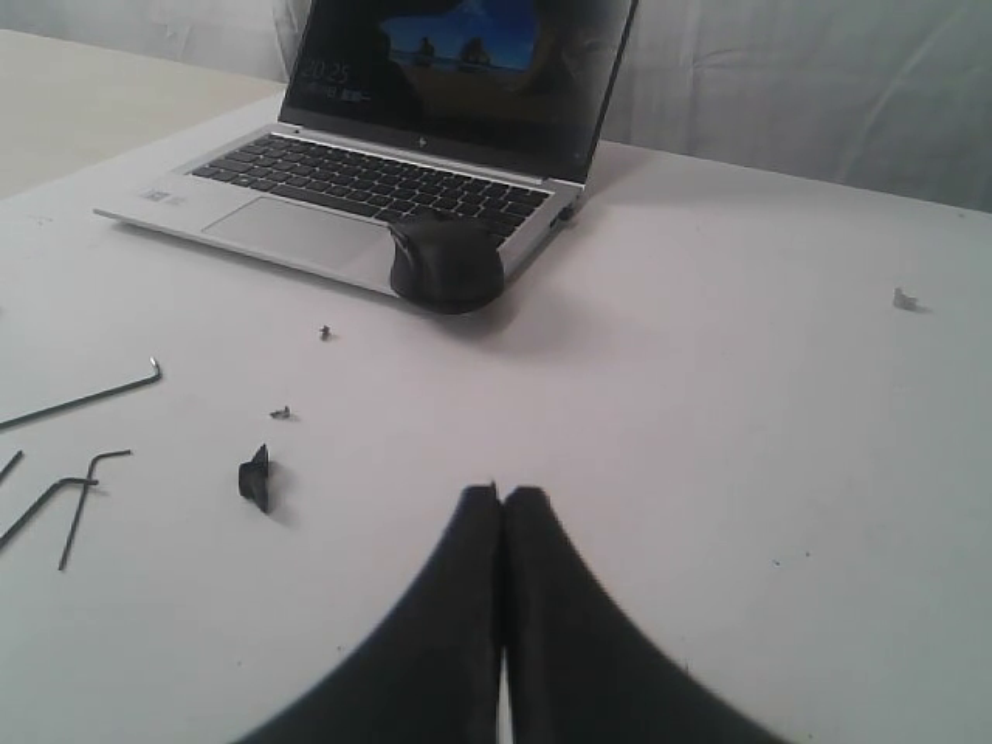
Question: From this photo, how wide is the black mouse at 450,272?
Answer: 2.6 inches.

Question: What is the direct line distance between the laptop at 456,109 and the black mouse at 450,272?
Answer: 10.3 inches.

